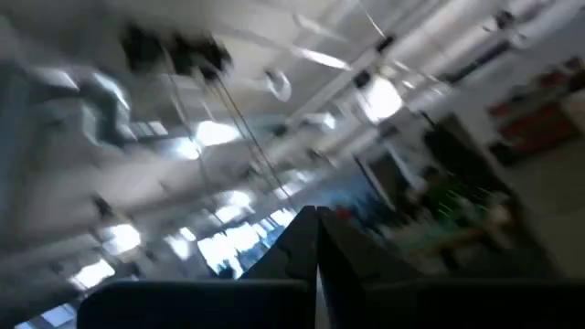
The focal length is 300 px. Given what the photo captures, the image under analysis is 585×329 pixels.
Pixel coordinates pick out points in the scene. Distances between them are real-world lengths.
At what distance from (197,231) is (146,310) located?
3678 mm

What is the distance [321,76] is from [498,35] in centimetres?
184.8

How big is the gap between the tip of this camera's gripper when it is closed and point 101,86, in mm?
1735

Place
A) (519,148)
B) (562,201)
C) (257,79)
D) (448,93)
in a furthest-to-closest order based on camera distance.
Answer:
(448,93) > (519,148) > (562,201) > (257,79)

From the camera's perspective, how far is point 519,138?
2.633 m

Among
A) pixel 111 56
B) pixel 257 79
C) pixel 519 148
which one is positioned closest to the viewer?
pixel 111 56

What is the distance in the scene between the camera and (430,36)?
103.67 inches

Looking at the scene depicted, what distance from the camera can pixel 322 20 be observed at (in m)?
1.940

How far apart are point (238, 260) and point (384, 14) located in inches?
113.62

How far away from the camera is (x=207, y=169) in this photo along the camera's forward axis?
306.6cm

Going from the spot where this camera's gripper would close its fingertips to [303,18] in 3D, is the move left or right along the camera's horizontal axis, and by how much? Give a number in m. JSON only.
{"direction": "right", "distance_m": 0.071}

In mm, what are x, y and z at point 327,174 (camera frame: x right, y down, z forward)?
(443, 98, 3603)

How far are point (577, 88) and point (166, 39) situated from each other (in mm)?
3189

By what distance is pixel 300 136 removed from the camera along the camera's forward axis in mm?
3235

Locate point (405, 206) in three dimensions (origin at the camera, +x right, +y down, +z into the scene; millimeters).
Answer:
(1151, 412, 2981)

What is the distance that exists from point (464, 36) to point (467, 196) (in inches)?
61.16

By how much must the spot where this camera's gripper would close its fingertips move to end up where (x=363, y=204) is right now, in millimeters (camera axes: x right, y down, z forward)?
(784, 402, 3157)

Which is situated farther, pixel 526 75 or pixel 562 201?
pixel 526 75

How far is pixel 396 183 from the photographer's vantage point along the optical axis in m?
3.111

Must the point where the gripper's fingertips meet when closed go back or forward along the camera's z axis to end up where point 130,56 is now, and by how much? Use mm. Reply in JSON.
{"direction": "forward", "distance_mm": 1400}

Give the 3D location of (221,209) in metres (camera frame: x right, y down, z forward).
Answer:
(-0.836, 0.527, 3.581)

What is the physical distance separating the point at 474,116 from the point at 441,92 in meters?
0.426

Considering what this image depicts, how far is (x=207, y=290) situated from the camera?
3.4cm

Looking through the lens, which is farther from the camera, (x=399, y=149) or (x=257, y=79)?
(x=399, y=149)

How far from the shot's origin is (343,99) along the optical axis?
9.769 feet

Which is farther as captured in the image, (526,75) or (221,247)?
(221,247)

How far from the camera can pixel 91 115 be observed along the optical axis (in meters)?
1.590
